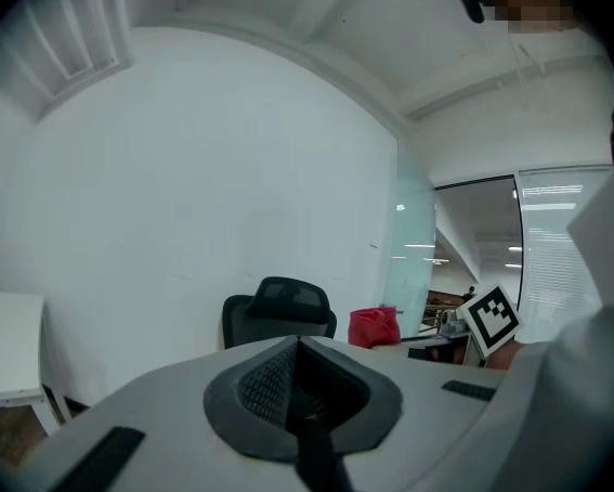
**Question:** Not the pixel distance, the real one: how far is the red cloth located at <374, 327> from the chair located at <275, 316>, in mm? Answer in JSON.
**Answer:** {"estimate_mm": 525}

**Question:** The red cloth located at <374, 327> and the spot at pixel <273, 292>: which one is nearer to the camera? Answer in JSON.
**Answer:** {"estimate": "red cloth located at <374, 327>"}

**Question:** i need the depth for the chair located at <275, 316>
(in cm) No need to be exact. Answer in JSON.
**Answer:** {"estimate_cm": 63}

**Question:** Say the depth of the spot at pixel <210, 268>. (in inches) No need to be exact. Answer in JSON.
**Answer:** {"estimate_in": 24}

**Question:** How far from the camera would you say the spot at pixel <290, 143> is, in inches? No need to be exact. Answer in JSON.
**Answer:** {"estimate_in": 32}

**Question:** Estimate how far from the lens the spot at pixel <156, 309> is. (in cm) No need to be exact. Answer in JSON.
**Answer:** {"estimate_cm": 48}

